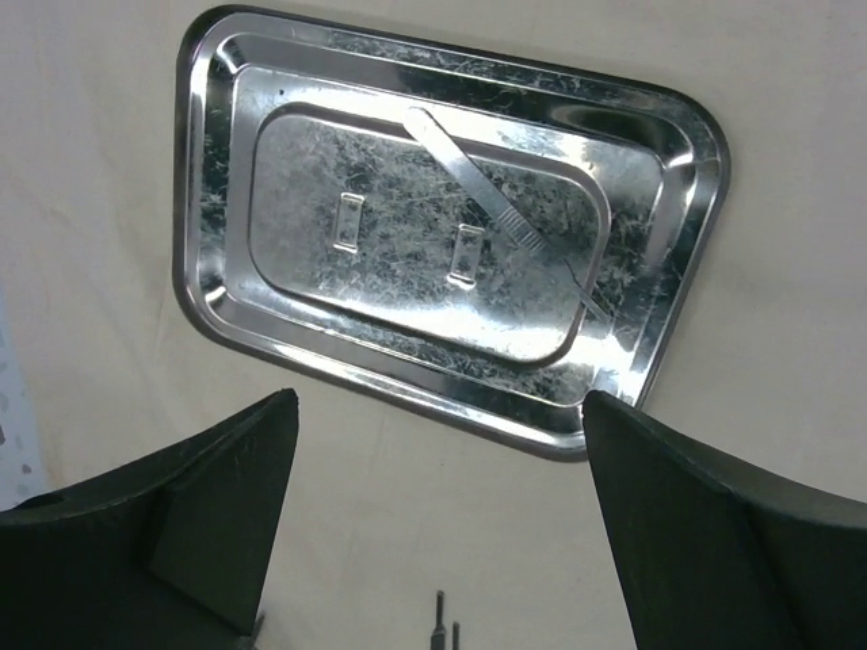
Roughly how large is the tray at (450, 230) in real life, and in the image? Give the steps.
Actual size ≈ 25.3 cm
Opposite edges: (176, 184), (686, 288)
Size in pixels = √((686 − 176)² + (288 − 184)²) = 520 px
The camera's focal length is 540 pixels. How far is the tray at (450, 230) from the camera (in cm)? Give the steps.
Distance = focal length × actual size / size in pixels = 540 × 25.3 / 520 = 26.3 cm
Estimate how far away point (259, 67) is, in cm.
24.5
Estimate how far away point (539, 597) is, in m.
0.295
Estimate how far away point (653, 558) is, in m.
0.097
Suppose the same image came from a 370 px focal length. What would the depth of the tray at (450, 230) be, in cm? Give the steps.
Distance = focal length × actual size / size in pixels = 370 × 25.3 / 520 = 18.0 cm
